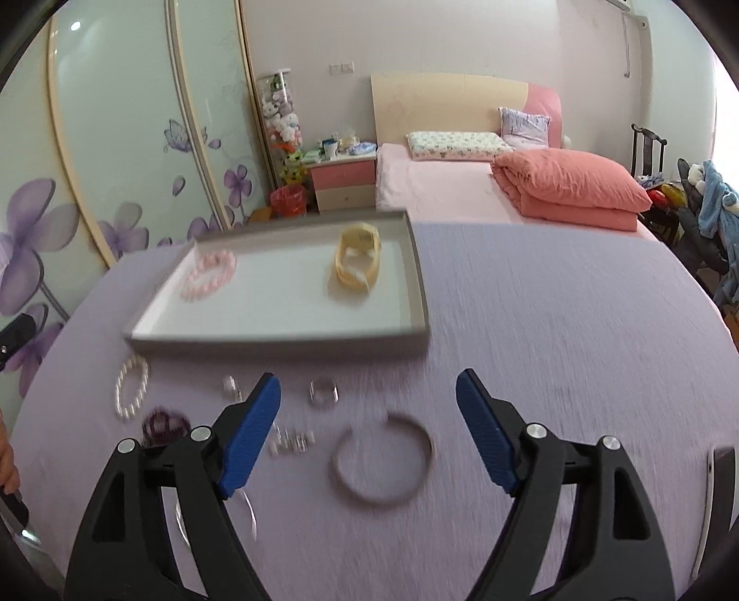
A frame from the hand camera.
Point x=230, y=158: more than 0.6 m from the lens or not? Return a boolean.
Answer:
True
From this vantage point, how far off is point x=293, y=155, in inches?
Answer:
71.8
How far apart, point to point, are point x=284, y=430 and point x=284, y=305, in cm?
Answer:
13.4
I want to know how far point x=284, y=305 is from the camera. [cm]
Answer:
28.3
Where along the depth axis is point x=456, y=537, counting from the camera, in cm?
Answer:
11.9
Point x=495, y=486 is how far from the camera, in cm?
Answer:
14.0
